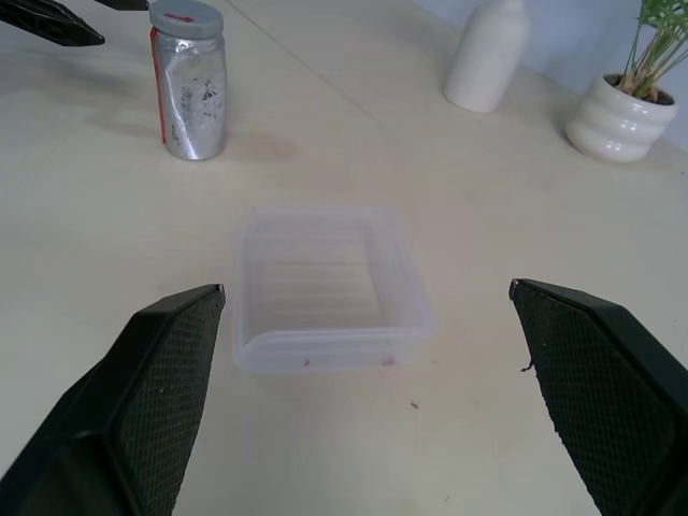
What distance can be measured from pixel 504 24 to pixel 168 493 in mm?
545

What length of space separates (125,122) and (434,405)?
34.1cm

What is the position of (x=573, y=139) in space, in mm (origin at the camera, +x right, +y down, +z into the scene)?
(283, -141, 512)

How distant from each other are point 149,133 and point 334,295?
0.224m

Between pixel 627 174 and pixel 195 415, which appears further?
pixel 627 174

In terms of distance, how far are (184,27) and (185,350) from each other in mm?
278

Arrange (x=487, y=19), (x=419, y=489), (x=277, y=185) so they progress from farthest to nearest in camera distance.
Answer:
(x=487, y=19) > (x=277, y=185) > (x=419, y=489)

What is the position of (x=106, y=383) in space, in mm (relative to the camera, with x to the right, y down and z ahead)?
(-34, 18, 60)

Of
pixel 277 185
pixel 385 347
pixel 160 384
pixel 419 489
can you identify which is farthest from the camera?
pixel 277 185

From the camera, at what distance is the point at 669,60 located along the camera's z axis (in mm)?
466

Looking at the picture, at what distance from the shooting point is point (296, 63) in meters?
0.522

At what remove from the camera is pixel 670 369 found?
0.062m

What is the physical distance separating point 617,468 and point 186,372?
0.241ft

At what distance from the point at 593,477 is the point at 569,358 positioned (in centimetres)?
2.0

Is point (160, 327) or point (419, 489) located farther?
point (419, 489)

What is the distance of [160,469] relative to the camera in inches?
2.61

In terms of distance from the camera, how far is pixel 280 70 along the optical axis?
501mm

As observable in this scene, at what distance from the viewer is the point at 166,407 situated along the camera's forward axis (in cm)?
6.9

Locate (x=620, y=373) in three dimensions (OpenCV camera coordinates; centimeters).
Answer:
(4.3, 1.8, 6.5)

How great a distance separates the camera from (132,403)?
0.193 feet

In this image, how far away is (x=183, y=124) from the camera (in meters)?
0.328

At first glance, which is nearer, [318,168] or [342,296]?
[342,296]

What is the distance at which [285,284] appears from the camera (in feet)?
0.910
